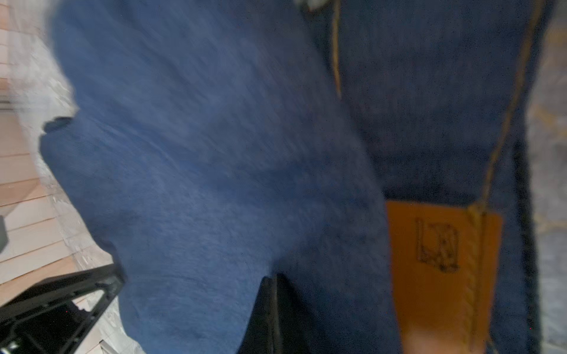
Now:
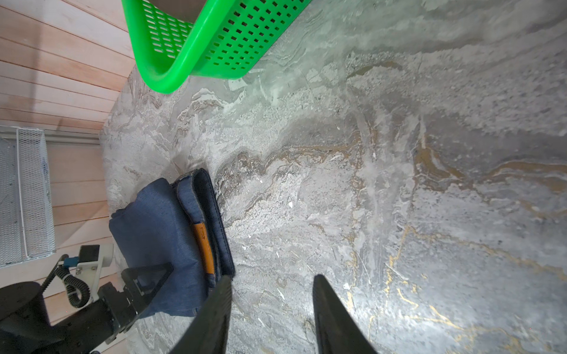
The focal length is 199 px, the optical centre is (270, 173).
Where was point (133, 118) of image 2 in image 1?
[30, 67]
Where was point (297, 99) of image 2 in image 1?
out of view
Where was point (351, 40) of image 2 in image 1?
out of view
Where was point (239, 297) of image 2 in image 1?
hidden
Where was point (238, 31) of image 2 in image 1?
out of view
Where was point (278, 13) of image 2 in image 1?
out of view
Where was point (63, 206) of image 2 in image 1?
out of view
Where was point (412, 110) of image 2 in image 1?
out of view
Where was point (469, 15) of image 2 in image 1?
out of view
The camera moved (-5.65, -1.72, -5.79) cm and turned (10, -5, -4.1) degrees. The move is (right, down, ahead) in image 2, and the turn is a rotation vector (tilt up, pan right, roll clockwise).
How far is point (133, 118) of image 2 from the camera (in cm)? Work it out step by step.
Match in image 1: (30, 67)
Lens distortion: small, but non-square pixels can throw off triangulation
Depth by eye ~ 47.7 cm
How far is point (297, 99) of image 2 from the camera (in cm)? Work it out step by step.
Match in image 1: out of view, so can't triangulate
Depth by eye ~ 20.0 cm
